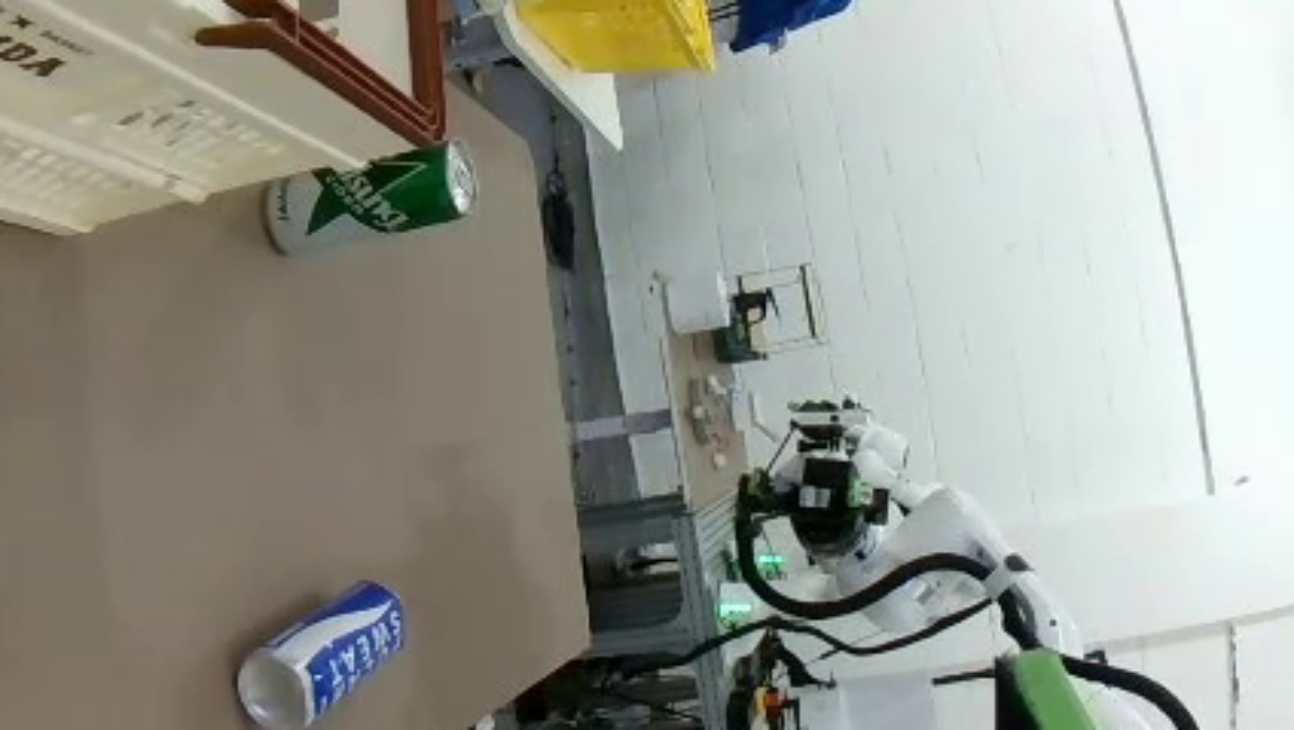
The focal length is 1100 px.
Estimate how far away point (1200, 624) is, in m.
4.265
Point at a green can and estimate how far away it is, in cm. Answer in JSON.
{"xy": [373, 197], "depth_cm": 66.6}
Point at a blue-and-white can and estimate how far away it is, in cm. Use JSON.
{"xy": [325, 658], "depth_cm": 61.1}
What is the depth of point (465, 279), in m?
0.993
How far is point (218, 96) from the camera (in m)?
0.357
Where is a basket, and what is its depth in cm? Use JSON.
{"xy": [7, 29], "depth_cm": 27.5}
